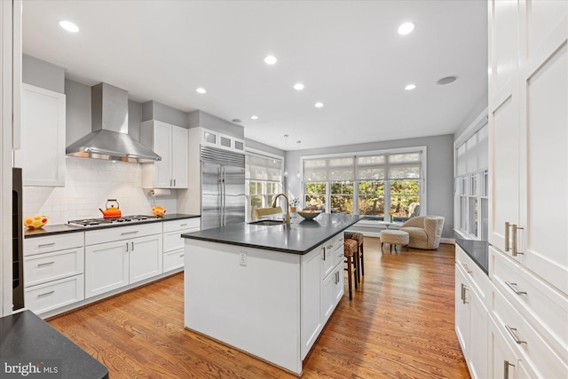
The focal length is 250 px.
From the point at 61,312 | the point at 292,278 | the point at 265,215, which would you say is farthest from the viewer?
the point at 265,215

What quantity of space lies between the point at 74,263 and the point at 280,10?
3.34 meters

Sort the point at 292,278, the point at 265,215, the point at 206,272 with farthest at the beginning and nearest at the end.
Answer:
the point at 265,215, the point at 206,272, the point at 292,278

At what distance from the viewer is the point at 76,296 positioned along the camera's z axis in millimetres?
2768

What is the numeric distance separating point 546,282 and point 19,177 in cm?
192

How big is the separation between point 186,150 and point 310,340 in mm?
3777

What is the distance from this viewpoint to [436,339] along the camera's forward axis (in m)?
2.20

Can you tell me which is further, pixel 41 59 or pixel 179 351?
pixel 41 59

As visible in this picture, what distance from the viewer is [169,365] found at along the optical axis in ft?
6.17

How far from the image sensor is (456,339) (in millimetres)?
2199

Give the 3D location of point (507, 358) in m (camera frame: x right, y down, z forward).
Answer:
(0.98, 0.74, 1.09)

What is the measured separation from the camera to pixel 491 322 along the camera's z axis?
50.6 inches

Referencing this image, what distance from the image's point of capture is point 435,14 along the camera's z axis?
2.04 m

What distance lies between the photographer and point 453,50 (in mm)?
2537

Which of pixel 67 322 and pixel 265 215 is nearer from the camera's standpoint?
pixel 67 322

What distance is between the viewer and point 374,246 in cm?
593

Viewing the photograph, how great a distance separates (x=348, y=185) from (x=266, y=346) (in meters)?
6.27

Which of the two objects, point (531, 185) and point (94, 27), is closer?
point (531, 185)

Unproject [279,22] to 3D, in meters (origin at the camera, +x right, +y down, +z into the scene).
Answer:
(-0.04, -1.45, 2.15)

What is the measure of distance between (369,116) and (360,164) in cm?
271

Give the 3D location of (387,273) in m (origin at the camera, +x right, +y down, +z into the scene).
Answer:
(1.66, 1.35, 3.96)

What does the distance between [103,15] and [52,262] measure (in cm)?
247

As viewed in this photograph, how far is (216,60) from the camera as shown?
280 centimetres
